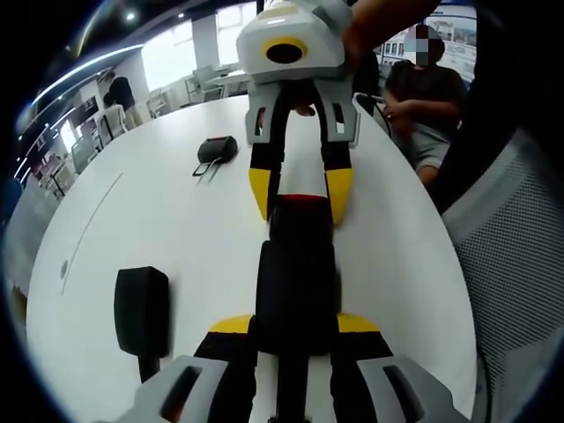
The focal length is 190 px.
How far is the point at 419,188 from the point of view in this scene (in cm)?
20.4

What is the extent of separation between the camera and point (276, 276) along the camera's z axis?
0.354 ft

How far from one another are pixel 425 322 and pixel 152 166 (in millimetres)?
442

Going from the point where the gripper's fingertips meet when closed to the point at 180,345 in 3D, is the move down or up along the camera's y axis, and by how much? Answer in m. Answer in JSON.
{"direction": "down", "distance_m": 0.035}

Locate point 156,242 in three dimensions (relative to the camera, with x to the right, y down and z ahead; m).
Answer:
(-0.144, 0.018, 0.162)

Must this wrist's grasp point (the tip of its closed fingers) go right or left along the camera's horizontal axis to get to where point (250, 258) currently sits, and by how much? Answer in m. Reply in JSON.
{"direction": "left", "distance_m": 0.037}

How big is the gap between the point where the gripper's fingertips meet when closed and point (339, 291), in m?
0.04

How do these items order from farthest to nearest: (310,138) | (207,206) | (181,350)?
(310,138)
(207,206)
(181,350)

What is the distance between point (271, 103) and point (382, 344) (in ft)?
0.60

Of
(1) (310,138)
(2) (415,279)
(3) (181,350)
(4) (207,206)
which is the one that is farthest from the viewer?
(1) (310,138)

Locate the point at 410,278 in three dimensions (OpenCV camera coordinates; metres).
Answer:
(0.104, 0.046, 0.134)

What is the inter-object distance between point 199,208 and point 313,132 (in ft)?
0.73

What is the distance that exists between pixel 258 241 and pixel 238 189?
7.6cm

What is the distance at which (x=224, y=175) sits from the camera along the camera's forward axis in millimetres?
223

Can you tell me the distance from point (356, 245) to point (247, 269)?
95 millimetres

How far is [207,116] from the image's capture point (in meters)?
0.40

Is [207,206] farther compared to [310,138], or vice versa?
[310,138]

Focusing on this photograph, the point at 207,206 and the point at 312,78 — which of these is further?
the point at 207,206

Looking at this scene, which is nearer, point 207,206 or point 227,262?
point 227,262

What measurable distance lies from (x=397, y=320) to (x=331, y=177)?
4.95 inches

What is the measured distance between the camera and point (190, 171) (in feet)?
0.77

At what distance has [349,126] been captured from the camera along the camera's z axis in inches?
5.07

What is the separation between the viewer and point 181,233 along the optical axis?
16.9 cm

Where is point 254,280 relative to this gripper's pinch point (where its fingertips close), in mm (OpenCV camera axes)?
(-32, -15, 24)

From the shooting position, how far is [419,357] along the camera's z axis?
0.09 m

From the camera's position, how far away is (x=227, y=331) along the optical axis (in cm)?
8.0

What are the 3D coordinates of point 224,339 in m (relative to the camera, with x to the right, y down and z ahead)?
(-0.032, 0.054, 0.073)
